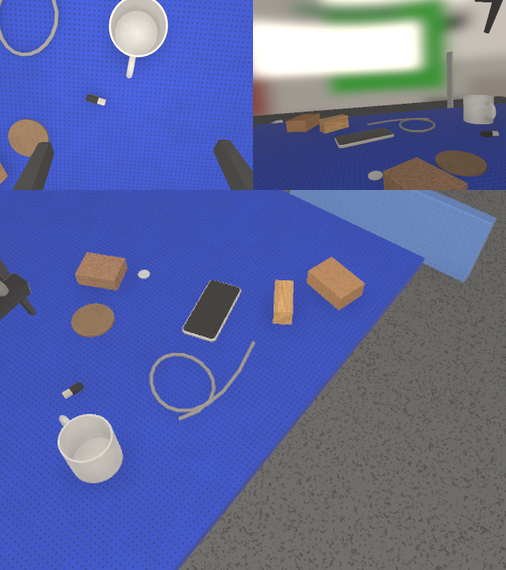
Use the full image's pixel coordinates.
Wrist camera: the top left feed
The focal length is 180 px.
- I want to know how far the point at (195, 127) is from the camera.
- Close to 37.7 cm.
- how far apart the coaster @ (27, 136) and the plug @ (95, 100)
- My estimate is 17.1 cm.
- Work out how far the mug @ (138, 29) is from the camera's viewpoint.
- I'd estimate 33.4 cm.
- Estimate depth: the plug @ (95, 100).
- I'd estimate 35.2 cm.
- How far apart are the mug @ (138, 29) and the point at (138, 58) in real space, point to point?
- Best guess: 5.4 cm.
